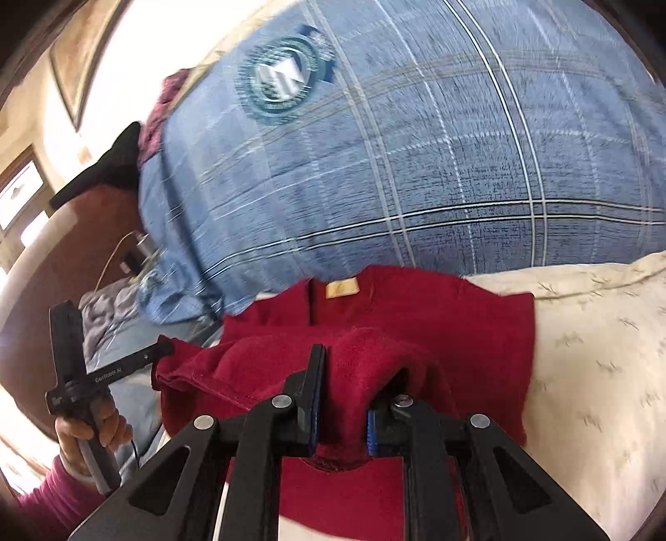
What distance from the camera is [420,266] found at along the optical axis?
286 mm

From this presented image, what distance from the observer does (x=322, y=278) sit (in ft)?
1.169

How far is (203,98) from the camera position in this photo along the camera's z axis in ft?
0.982

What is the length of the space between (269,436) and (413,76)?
0.300 m

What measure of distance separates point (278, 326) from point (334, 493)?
23.2cm

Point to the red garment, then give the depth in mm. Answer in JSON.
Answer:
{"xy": [479, 333], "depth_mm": 189}

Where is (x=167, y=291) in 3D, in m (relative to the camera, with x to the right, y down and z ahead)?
(-0.377, 0.017, 0.472)

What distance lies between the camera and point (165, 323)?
0.450 meters

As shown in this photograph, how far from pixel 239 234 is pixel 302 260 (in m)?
0.122

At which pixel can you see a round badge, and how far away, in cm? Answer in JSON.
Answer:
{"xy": [283, 75], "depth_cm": 23.9}

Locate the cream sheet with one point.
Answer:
(591, 333)

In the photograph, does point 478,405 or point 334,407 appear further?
point 478,405

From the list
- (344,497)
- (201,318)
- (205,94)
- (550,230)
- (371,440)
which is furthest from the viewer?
(201,318)

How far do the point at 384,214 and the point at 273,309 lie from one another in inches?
8.64

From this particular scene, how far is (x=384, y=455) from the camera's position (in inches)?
2.63

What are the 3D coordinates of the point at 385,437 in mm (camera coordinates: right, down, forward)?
(15, 47, 67)

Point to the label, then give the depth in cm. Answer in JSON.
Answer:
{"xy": [341, 288], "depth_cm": 33.2}

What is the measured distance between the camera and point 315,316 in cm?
33.6

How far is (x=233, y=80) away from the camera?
26.4 cm

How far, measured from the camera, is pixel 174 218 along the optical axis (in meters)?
0.437

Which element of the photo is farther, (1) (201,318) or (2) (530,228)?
(1) (201,318)
